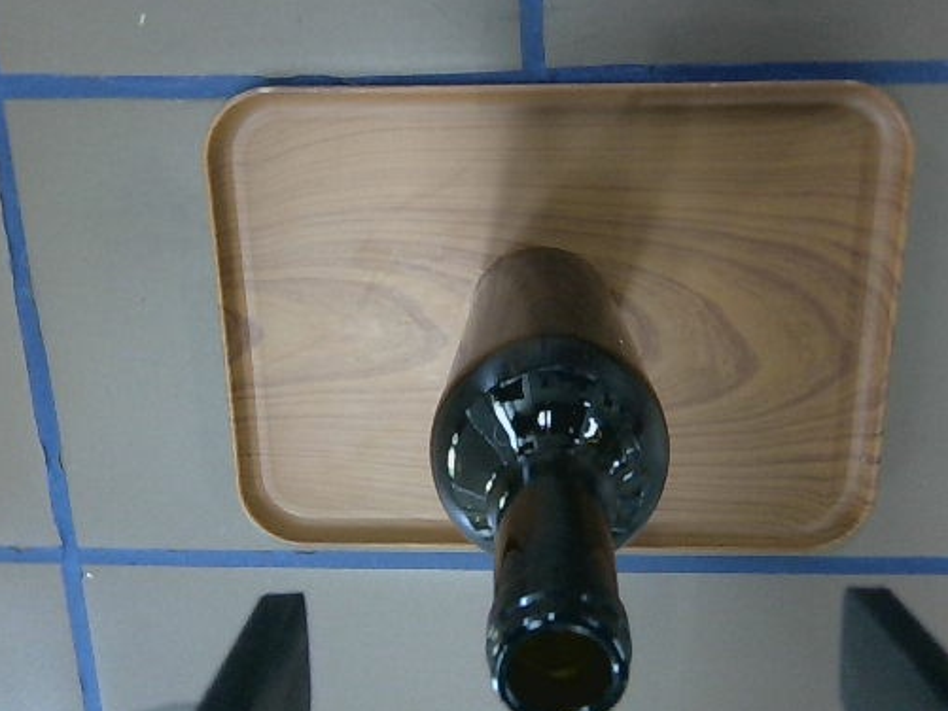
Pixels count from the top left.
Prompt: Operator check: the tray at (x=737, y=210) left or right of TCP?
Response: right

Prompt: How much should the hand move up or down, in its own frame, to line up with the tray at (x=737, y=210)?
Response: 7.0 cm up

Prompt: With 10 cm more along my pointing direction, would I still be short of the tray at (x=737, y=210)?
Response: yes

